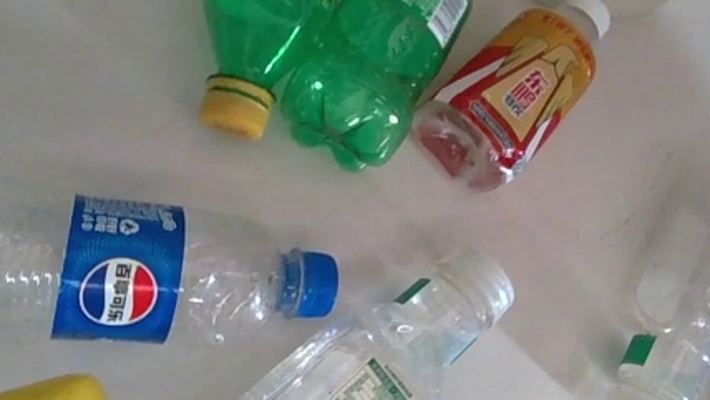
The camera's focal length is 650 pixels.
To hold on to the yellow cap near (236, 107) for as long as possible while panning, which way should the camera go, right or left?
left

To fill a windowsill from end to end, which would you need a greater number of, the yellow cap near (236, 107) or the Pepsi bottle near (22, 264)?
the yellow cap

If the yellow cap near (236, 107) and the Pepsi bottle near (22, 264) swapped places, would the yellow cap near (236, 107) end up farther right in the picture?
no

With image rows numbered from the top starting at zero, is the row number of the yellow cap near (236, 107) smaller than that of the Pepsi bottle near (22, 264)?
yes

